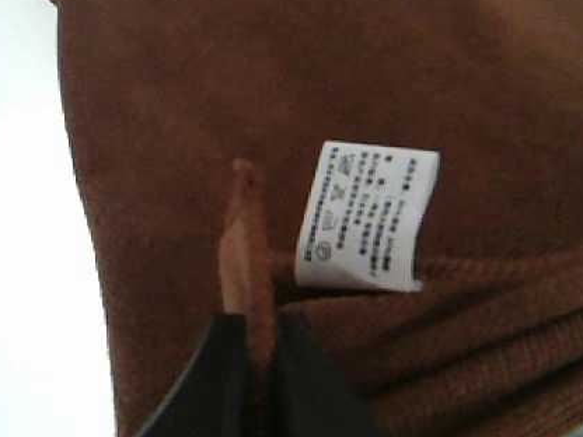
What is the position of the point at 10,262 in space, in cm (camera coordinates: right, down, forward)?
(-13.9, 2.2, 33.9)

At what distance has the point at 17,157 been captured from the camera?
331 mm

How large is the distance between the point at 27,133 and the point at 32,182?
0.02 meters

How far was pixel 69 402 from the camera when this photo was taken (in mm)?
352

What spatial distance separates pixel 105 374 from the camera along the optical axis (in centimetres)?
35.1

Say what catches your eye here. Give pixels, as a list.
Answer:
- small white rectangular care tag [366, 219]

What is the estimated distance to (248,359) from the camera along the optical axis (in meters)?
0.10

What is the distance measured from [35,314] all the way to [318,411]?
0.29m

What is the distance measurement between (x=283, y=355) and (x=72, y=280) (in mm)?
264

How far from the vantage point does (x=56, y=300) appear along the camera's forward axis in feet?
1.13

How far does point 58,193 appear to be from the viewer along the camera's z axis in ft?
1.10

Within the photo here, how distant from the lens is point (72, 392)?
0.35 metres

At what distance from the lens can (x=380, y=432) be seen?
8.3 cm

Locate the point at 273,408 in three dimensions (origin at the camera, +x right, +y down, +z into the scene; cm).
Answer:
(-0.3, 2.6, 9.8)

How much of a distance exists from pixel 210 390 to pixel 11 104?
0.28m
